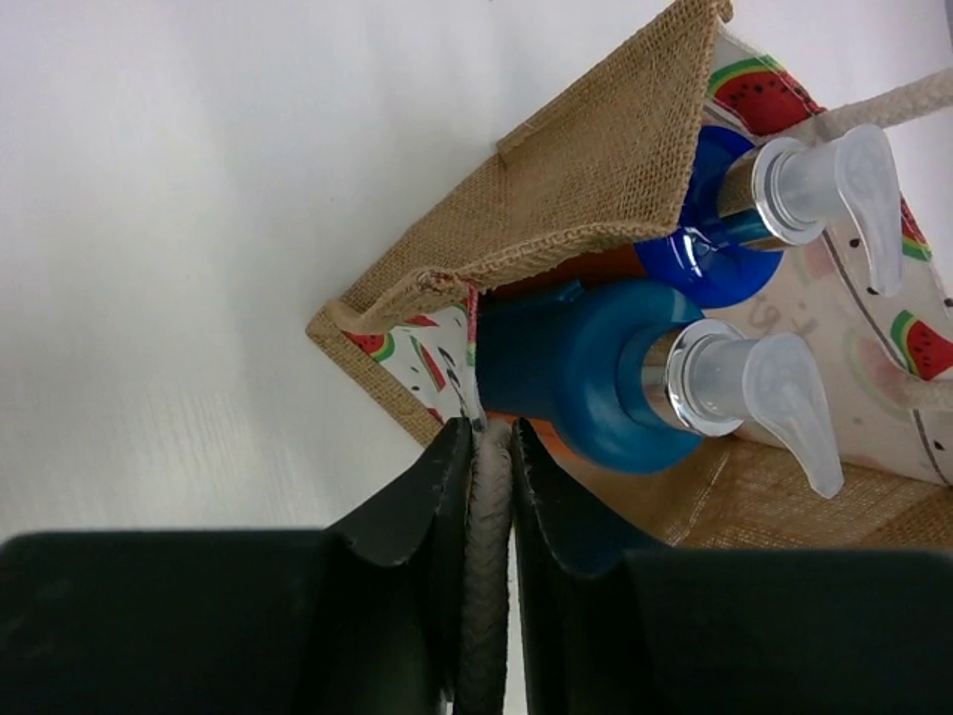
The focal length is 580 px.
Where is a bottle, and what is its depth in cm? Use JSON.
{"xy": [633, 376], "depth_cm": 14.5}
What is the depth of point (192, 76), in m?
0.245
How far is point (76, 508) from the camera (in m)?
0.228
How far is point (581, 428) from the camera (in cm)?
15.4
